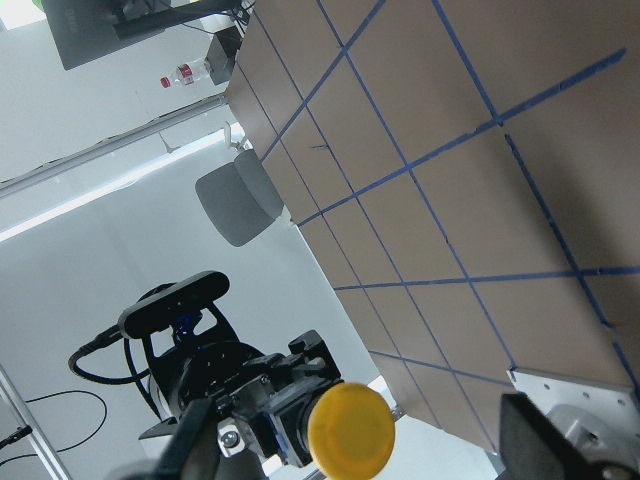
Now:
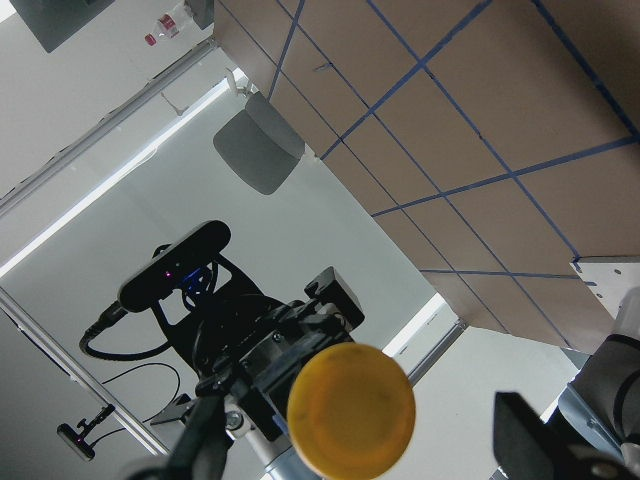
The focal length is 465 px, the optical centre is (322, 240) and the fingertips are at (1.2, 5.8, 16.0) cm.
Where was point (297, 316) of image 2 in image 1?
[290, 364]
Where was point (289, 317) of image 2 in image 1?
[281, 364]
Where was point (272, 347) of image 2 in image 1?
[258, 388]
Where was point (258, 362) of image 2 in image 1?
[245, 398]
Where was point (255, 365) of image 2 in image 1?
[242, 400]
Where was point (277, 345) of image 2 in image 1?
[263, 387]
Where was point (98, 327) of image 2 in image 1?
[93, 346]
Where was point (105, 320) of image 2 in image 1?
[101, 341]
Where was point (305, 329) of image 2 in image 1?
[298, 375]
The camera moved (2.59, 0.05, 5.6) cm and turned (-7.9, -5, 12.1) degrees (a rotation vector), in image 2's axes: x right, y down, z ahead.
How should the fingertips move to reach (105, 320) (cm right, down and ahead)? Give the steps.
Same point in image 1: (101, 341)
Lens distortion: small
Corrected for the turn = (101, 341) rotated by (7.9, 5, -12.1) degrees = (171, 311)
Disparity in x = 171 − 105 = 66 px
Pixels from centre = 171 − 322 = -151 px
Depth = (focal length × move right − pixels from centre × move ahead) / disparity = (465 × 2.59 − (-151) × 5.6) / 66 = (1204.35 − (-845.6)) / 66 = 2049.95 / 66 = 31.1 cm
Right of the camera = (x − centre x) × depth / focal length = (105 − 322) × 31.1 / 465 = -14.5 cm
Down from the camera = (y − centre y) × depth / focal length = (320 − 240) × 31.1 / 465 = 5.4 cm
From the fingertips = (right, down, depth) − fingertips = (-14.5, 5.4, 31.1) − (1.2, 5.8, 16.0) = (-15.7, -0.4, 15.1) cm
Would the fingertips close on that exact spot? no
